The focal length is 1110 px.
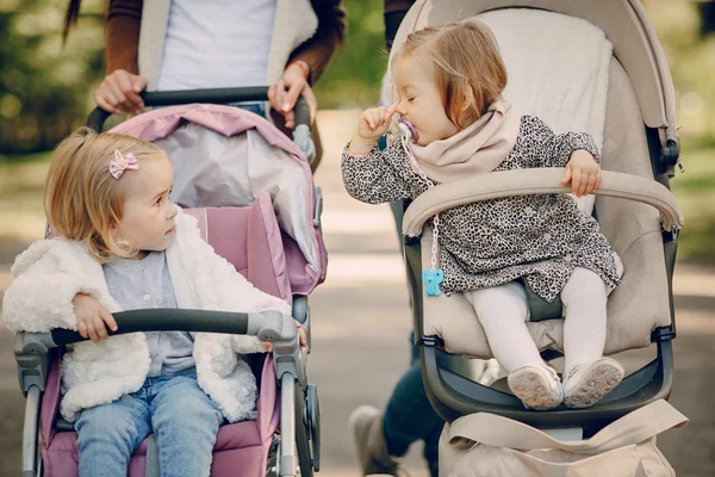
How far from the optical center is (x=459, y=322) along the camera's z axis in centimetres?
285

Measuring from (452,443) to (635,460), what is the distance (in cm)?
44

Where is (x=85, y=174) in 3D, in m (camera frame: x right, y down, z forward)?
(-0.68, -0.16, 2.77)

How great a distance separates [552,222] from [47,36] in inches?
436

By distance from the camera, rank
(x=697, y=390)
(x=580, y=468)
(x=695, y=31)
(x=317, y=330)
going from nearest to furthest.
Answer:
(x=580, y=468) → (x=697, y=390) → (x=317, y=330) → (x=695, y=31)

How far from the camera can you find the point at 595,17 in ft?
11.2

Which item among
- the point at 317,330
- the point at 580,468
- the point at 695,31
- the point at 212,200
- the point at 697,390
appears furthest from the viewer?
the point at 695,31

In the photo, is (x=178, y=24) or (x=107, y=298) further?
(x=178, y=24)

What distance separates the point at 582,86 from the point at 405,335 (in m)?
2.74

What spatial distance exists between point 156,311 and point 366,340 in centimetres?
329

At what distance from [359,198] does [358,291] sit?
3745 millimetres

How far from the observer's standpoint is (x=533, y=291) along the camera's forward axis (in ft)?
9.48

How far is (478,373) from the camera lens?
388 centimetres

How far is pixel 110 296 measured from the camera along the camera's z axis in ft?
9.14

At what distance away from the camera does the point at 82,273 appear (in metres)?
2.77

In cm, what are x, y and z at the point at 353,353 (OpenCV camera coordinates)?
(-2, 57, 554)

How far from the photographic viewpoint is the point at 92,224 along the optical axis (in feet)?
9.21

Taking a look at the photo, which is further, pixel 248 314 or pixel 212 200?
pixel 212 200

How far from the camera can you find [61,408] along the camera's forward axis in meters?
2.71

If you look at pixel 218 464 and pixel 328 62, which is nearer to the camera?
pixel 218 464

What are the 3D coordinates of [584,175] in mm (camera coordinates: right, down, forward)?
(557, -154, 2734)

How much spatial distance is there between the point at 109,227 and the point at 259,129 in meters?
0.65

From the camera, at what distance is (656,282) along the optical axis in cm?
290
